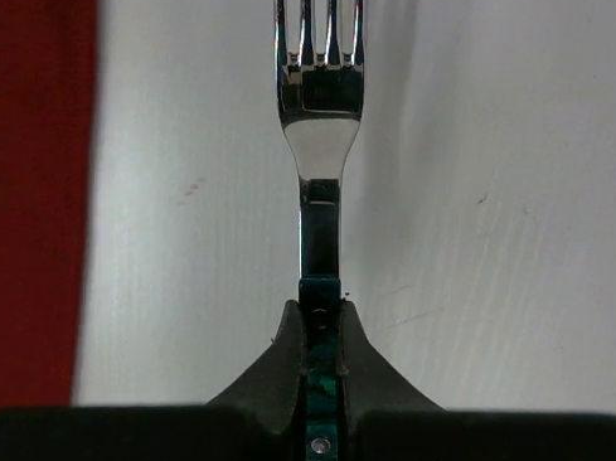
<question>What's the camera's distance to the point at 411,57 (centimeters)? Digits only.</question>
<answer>16.7</answer>
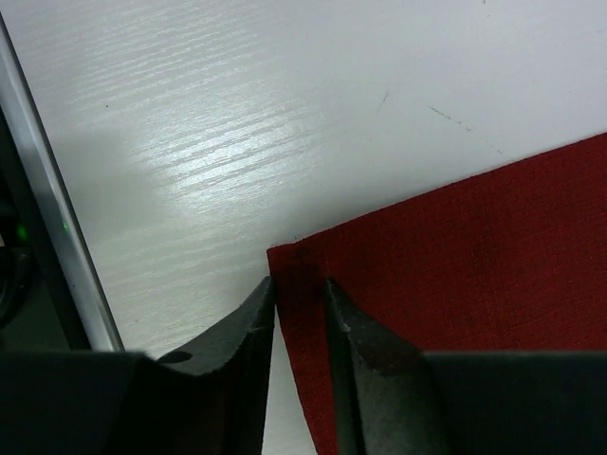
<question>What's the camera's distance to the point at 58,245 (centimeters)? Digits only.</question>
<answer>14.1</answer>
